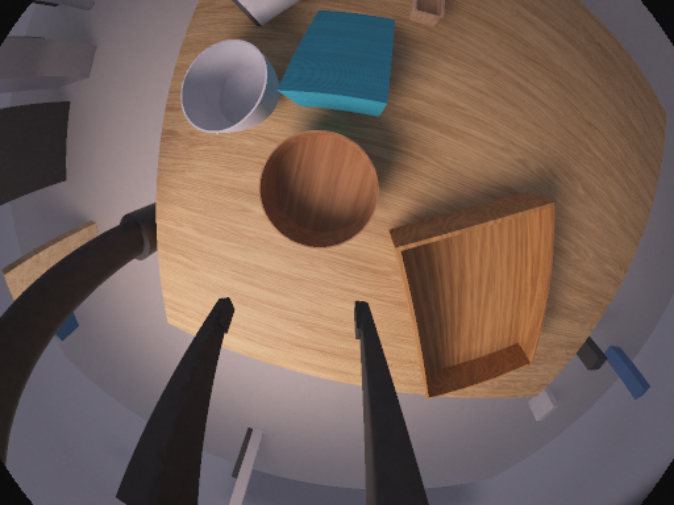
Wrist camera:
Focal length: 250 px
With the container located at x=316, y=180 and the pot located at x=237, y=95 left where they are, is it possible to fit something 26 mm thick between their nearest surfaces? yes
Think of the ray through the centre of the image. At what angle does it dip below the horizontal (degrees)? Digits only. 66
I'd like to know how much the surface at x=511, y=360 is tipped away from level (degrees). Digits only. 90
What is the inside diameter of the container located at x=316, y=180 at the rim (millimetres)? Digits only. 124
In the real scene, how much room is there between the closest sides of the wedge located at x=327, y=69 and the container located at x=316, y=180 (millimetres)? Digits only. 31
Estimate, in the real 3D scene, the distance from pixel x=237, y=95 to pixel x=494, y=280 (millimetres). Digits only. 451
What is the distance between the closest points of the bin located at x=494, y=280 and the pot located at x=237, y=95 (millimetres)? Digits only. 202
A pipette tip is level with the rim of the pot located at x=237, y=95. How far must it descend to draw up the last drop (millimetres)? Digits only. 69
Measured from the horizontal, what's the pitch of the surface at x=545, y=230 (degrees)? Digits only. 88
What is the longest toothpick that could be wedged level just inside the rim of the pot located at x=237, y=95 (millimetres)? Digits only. 101
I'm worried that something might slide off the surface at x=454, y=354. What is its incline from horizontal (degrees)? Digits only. 0
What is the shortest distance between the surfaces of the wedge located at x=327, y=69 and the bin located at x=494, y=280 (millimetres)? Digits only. 141
